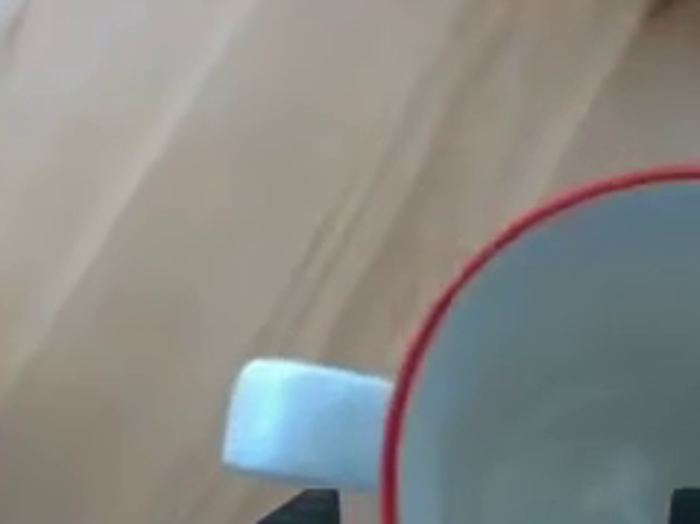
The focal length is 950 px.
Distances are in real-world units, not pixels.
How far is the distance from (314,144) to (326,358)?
56 millimetres

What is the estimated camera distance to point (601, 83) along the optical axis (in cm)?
24.2

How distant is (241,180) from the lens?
248mm

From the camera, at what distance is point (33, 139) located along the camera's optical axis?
0.260 m

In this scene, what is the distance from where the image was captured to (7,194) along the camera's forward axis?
0.256 metres

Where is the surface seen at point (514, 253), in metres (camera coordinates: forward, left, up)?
(0.128, -0.022, 0.001)

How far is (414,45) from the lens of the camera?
0.252 m

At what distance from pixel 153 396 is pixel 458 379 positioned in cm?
12.2

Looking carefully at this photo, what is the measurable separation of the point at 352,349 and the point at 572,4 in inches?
4.19

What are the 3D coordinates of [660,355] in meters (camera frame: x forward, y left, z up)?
(0.148, -0.050, -0.015)

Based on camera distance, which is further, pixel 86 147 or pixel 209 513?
pixel 86 147

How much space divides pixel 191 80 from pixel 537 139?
9.1 cm

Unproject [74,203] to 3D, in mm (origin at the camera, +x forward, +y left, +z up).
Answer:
(253, 70, 14)

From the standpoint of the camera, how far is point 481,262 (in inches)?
4.95

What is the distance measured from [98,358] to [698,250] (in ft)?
0.514

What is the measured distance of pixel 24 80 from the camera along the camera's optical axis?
265 millimetres

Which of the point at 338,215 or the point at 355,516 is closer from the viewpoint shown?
the point at 355,516

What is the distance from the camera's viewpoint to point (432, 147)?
244 mm

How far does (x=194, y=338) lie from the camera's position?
23.8 centimetres

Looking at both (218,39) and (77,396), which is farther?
(218,39)
